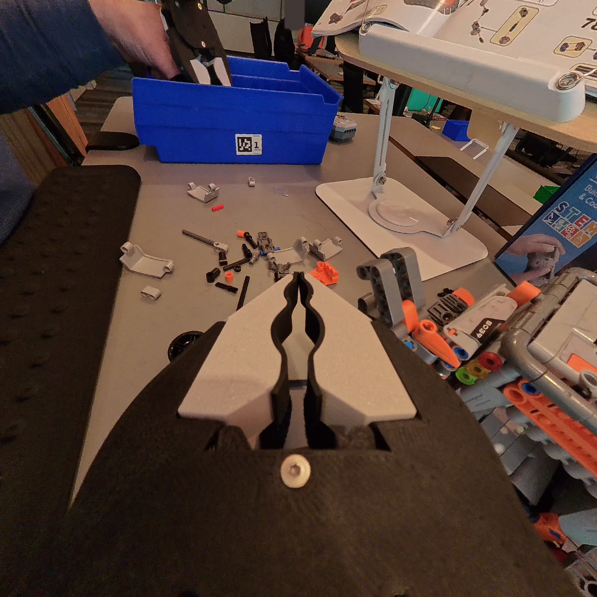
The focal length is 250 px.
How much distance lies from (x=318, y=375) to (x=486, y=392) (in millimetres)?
93

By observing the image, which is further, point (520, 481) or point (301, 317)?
point (301, 317)

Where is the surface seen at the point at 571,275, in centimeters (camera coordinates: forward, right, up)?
(13.1, 14.2, 1.2)

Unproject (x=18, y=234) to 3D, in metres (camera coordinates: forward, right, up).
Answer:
(0.228, -0.255, 0.058)

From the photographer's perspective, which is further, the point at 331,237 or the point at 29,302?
the point at 331,237

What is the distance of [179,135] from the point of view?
35.9 centimetres

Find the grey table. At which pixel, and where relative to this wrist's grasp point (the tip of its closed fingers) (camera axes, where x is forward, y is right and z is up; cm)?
[161, 323], offset (6.1, -11.7, -3.6)

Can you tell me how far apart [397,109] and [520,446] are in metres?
1.168

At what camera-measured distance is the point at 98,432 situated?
0.159 meters

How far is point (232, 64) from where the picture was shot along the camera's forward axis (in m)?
0.462

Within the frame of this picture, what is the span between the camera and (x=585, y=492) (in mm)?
114

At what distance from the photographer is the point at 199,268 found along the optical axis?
259 millimetres

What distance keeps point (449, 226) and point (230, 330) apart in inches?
13.69

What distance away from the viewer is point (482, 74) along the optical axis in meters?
0.194

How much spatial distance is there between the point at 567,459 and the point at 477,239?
327mm

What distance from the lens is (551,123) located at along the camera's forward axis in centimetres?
18.2

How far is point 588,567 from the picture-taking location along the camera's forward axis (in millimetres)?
106

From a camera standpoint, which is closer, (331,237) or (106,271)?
(106,271)
